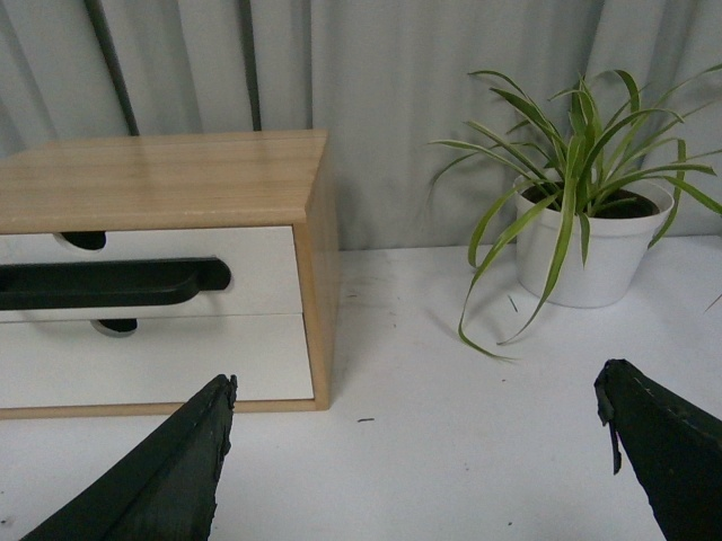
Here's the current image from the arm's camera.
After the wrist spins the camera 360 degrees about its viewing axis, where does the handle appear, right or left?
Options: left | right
left
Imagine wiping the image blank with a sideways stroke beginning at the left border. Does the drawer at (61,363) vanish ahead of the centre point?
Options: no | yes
yes
